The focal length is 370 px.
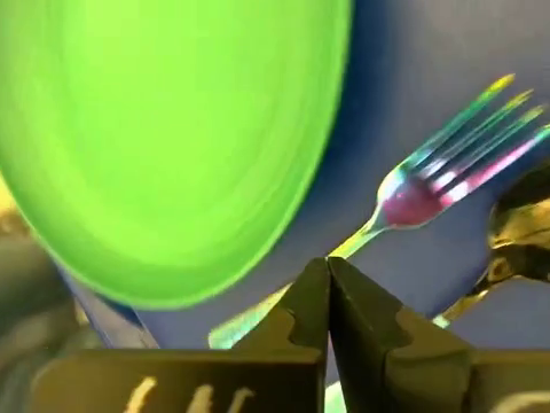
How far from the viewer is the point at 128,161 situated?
213mm

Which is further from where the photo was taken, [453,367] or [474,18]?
[474,18]

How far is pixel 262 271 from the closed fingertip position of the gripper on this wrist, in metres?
0.090

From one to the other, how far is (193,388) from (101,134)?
0.215m

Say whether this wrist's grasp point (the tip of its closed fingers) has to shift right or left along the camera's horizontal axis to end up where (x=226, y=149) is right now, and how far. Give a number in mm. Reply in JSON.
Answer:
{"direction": "left", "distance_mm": 37}

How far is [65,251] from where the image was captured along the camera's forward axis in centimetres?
22.3

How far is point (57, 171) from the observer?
0.235m

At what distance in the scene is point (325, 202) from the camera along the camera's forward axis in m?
0.166

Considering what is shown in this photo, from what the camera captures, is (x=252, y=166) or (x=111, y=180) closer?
(x=252, y=166)

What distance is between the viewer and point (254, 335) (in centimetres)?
6.2

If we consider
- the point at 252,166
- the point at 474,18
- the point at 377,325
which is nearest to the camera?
the point at 377,325

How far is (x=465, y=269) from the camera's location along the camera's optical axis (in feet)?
0.469

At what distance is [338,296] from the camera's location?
84 mm

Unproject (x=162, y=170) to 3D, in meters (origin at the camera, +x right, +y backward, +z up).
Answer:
(-0.060, -0.202, 0.019)

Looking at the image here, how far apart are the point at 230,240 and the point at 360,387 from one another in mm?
114

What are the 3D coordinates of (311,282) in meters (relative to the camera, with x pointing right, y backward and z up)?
(0.008, -0.085, -0.017)

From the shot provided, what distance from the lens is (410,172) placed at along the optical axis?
139mm

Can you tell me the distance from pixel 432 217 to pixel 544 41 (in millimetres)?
66

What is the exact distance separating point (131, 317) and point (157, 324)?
2.4 cm

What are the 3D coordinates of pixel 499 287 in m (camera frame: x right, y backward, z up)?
(0.087, -0.139, -0.031)

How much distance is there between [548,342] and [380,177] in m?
0.088

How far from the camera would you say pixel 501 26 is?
117 mm

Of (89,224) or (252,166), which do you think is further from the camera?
(89,224)

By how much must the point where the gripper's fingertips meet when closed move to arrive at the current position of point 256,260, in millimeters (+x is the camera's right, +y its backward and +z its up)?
(-22, -40, -3)

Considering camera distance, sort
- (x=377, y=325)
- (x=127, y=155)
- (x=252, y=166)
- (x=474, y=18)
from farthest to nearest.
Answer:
(x=127, y=155), (x=252, y=166), (x=474, y=18), (x=377, y=325)

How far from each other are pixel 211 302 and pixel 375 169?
0.126 meters

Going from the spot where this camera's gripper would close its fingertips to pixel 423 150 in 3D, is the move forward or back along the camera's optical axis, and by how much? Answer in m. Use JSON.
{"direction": "forward", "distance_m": 0.028}
